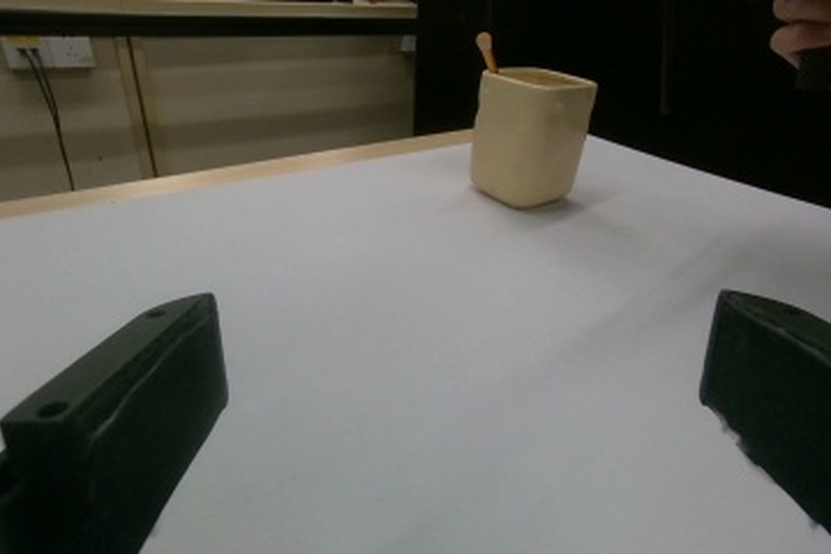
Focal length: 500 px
Question: depth from camera for the cup
In cm, please. A rough figure will do.
Answer: 42 centimeters or so.

Question: What width must the gripper clear to close on the cup in cm? A rough figure will do.
Answer: Approximately 10 centimeters.

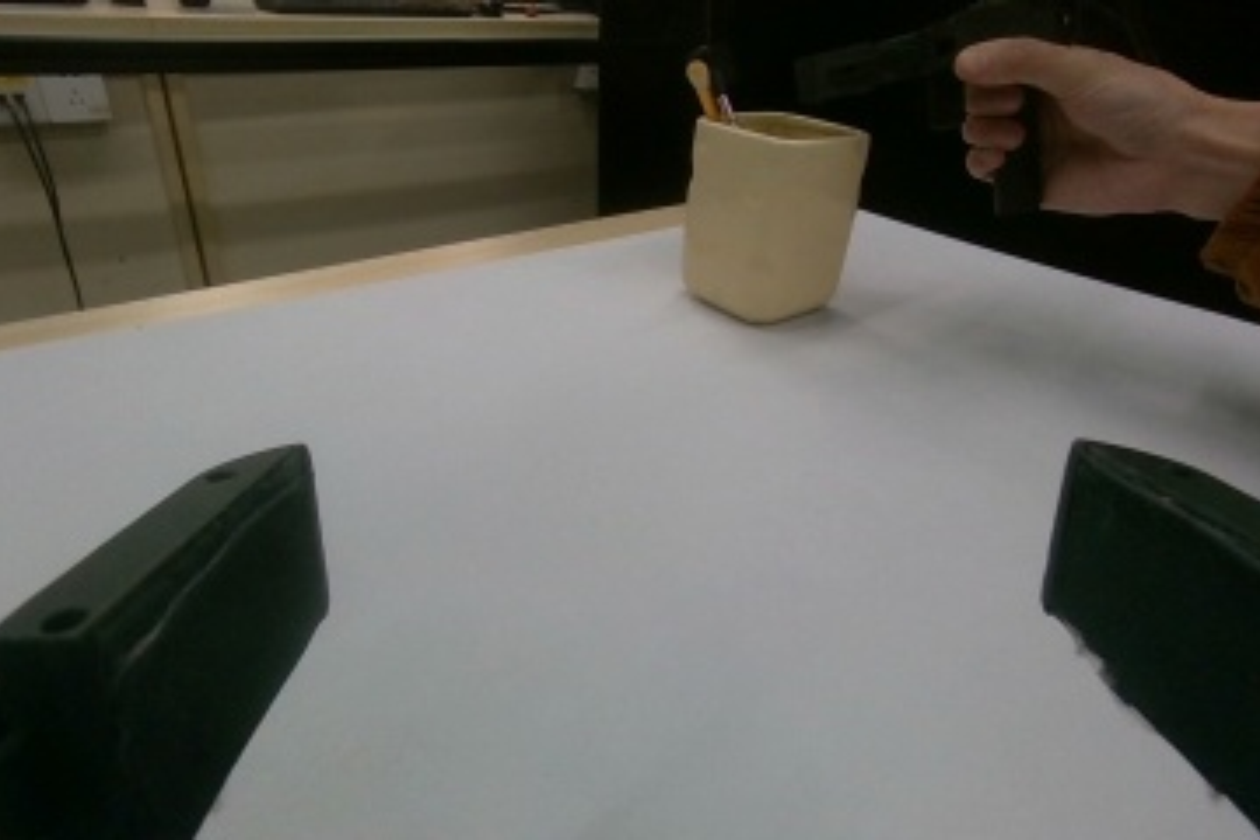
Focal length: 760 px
Question: depth from camera for the cream cup
In cm, please. A rough figure will do.
Answer: 43 centimeters or so.

Question: What width must the gripper clear to close on the cream cup in cm? A rough figure will do.
Answer: Approximately 10 centimeters.

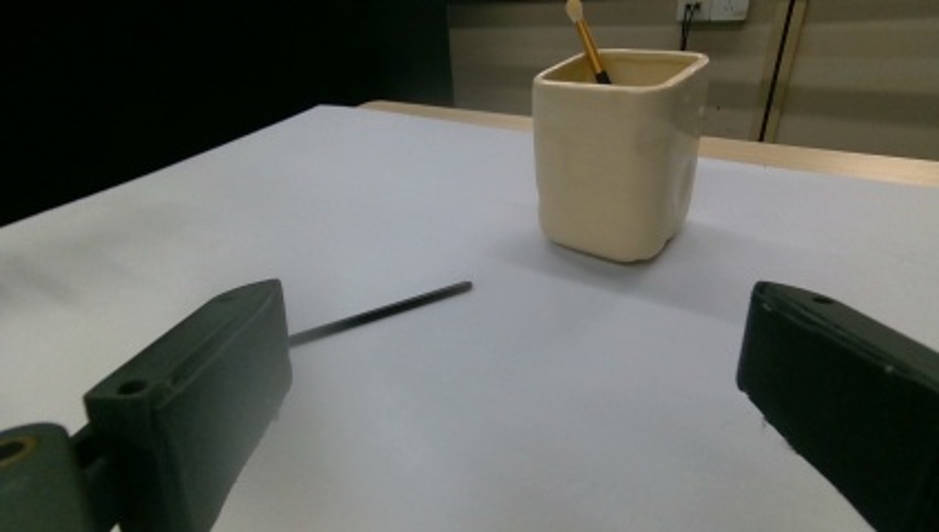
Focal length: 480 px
Question: depth from camera for the cup
In cm, please. A rough figure will do.
Answer: 26 centimeters or so.

